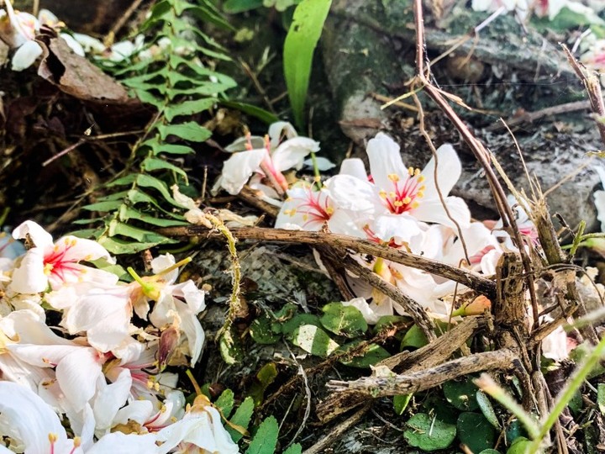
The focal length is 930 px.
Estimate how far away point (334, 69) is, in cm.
48.5
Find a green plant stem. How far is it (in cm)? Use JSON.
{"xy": [235, 271], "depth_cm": 35.5}
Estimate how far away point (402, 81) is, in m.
0.471
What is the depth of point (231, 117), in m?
0.465
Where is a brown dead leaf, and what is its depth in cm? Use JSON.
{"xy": [76, 72], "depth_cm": 42.4}
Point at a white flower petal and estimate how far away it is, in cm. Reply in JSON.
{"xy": [125, 444], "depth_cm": 32.0}
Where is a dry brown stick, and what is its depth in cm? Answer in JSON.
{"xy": [352, 245], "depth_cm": 36.6}
